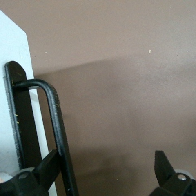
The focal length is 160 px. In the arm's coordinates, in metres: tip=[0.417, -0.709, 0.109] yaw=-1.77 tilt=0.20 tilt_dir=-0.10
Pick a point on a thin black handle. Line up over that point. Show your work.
Thin black handle: pixel (58, 126)
Where the gripper would land: (114, 142)
Error right in the image ≈ -0.043 m
Error up in the image ≈ 0.036 m
Image right, in the arm's axes = (cos(yaw), sin(yaw)) = (cos(-1.77), sin(-1.77)) = (-0.198, -0.980)
Image up, in the arm's axes = (-sin(yaw), cos(yaw)) = (0.980, -0.198)
Move = error right × image right + error up × image up = -0.043 × (-0.198, -0.980) + 0.036 × (0.980, -0.198) = (0.044, 0.035) m
New position = tip + move = (0.417, -0.709) + (0.044, 0.035) = (0.461, -0.674) m
Length of the move = √(0.044² + 0.035²) = 0.056 m
Already lined up (within 0.02 m)? 0.056 ≥ 0.02, so no
